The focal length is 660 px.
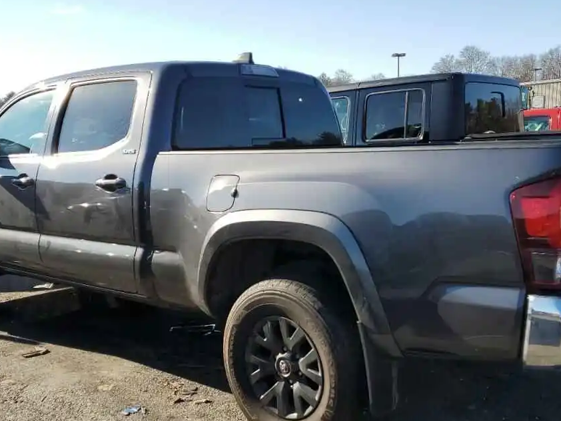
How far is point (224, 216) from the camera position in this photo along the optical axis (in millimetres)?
3483

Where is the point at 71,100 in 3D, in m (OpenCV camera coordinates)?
(-1.48, -0.78, 4.77)

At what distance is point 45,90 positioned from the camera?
198 inches

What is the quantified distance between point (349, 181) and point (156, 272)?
4.84 ft

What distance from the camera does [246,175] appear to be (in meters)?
3.44

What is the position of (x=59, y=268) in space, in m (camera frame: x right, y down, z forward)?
(-1.53, 0.40, 4.61)

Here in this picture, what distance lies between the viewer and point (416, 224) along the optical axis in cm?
279

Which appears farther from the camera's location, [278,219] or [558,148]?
[278,219]

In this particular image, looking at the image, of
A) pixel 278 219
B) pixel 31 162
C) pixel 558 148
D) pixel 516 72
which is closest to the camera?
pixel 558 148

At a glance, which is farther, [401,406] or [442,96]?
[442,96]

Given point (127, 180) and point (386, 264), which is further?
point (127, 180)

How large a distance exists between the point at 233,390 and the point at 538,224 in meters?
1.87

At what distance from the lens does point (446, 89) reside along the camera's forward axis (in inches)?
279

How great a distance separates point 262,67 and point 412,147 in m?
2.06

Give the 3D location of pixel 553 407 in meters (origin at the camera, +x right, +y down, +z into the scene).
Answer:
(1.65, 1.19, 3.88)

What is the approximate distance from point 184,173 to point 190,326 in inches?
87.1

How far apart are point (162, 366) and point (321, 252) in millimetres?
1920

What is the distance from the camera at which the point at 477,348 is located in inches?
108

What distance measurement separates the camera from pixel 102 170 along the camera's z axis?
421cm

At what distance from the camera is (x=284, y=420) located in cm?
335

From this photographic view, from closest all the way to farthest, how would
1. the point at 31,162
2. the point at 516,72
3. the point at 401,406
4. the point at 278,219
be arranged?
1. the point at 278,219
2. the point at 401,406
3. the point at 31,162
4. the point at 516,72

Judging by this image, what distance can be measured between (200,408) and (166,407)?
0.69 feet

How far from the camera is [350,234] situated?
297 cm
